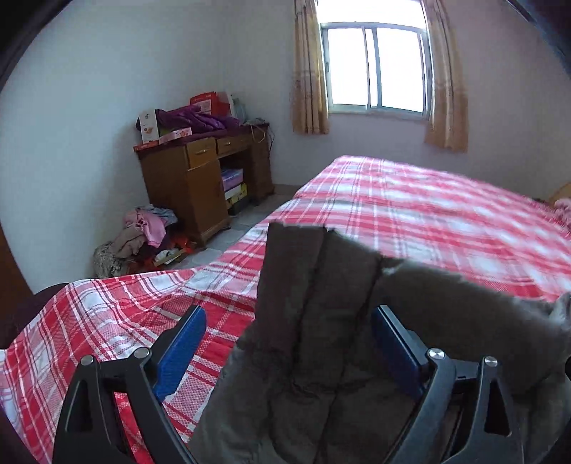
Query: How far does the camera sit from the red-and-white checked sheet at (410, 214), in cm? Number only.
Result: 47.4
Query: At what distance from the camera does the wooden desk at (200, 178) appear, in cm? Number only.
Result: 131.3
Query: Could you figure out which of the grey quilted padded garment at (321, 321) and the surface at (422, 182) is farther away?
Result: surface at (422, 182)
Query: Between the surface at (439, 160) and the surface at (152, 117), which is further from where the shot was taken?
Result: surface at (439, 160)
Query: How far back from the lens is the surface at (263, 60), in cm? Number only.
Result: 160.5
